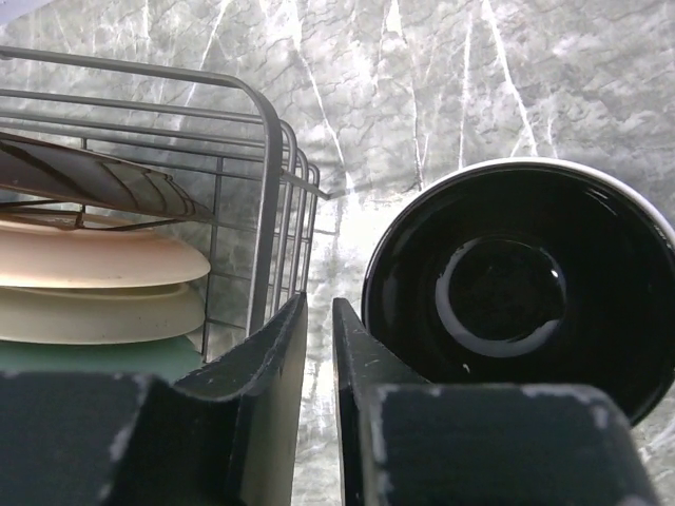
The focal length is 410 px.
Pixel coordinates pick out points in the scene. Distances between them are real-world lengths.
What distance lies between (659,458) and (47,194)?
296 mm

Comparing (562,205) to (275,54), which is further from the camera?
(275,54)

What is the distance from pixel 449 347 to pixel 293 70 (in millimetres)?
180

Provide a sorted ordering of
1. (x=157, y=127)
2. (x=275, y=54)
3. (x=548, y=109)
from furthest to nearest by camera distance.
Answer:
(x=157, y=127)
(x=275, y=54)
(x=548, y=109)

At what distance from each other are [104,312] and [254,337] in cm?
11.1

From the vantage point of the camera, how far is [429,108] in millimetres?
222

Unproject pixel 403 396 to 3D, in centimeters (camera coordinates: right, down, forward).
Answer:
(0.5, 1.1, 3.3)

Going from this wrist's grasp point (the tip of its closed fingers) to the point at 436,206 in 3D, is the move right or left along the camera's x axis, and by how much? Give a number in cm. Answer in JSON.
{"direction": "right", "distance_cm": 4.5}

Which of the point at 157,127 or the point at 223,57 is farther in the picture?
the point at 157,127

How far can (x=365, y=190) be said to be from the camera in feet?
0.78

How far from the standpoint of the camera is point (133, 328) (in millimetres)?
186

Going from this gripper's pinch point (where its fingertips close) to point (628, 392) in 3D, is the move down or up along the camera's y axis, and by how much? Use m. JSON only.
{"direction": "down", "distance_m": 0.035}

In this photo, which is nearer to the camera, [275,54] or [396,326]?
[396,326]

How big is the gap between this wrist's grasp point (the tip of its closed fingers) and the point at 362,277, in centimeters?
9.8

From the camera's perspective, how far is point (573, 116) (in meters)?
0.20

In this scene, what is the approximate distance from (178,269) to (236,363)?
5.15 inches

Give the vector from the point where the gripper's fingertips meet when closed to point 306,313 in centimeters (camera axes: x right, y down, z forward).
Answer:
(-0.5, 0.3, -0.4)

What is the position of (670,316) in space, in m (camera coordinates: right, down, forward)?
(0.125, 0.023, 0.152)

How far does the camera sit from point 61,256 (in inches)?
6.24

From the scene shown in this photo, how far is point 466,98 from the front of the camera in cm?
21.5

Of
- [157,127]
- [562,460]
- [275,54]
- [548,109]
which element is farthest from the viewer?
[157,127]

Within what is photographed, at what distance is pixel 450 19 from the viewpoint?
0.699 ft

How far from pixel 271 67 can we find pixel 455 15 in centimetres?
10.8

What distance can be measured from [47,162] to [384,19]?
0.587 ft

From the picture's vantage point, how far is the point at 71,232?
17.6 cm

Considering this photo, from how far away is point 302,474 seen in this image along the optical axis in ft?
0.90

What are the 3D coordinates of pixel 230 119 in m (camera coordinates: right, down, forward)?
(-0.067, -0.086, 0.260)
